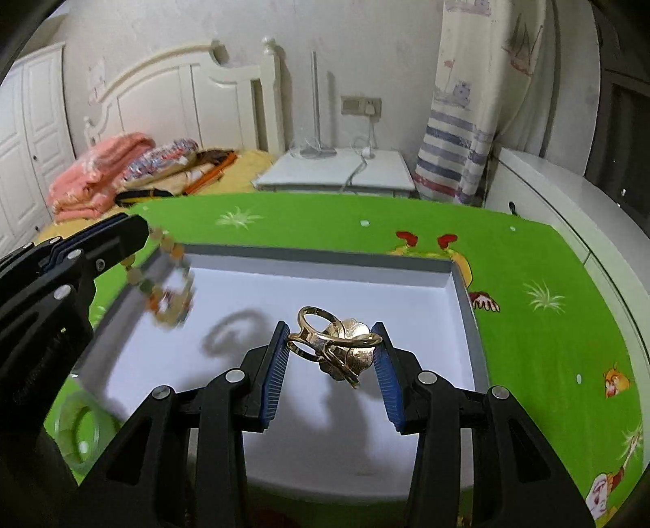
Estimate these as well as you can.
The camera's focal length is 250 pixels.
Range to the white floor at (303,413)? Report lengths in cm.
13.7 cm
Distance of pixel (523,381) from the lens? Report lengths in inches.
5.3 in
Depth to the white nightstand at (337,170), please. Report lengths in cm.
82.6 cm
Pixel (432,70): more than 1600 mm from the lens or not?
no
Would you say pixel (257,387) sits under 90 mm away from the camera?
yes
